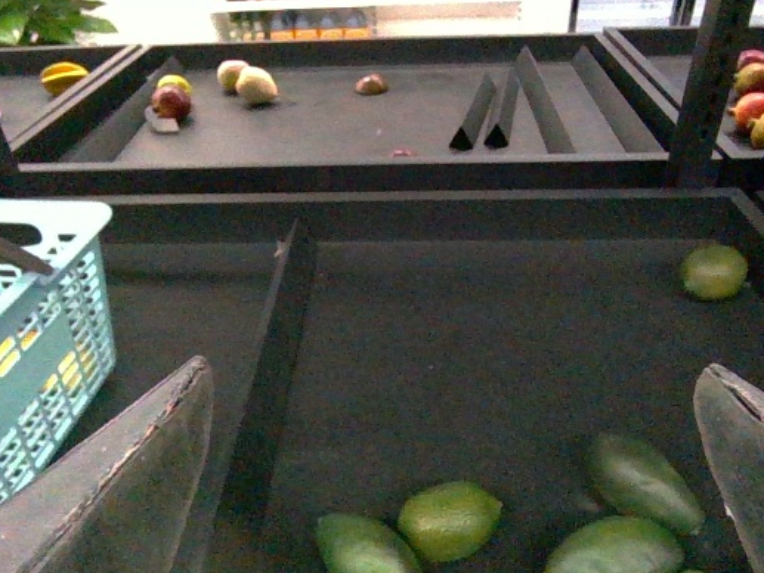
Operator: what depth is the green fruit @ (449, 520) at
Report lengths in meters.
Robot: roughly 0.452 m
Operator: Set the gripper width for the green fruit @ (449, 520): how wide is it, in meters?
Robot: roughly 0.072 m
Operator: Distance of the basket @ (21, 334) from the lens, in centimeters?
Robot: roughly 46.2 cm
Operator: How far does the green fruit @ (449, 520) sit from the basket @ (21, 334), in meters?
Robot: roughly 0.367 m
